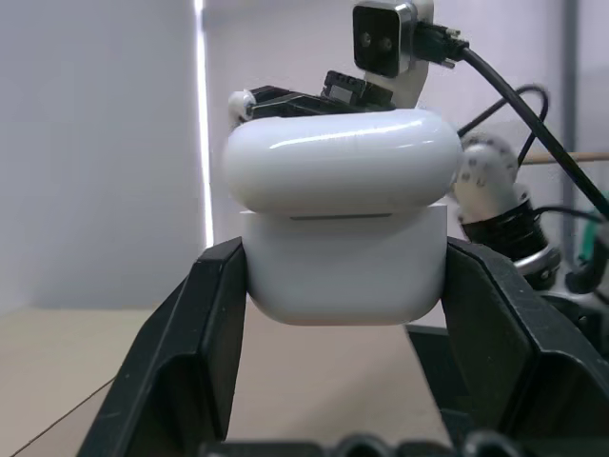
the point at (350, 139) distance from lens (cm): 7.3
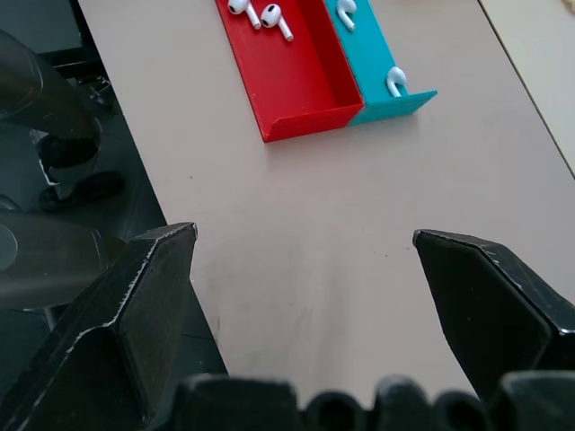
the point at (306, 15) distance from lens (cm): 29.5
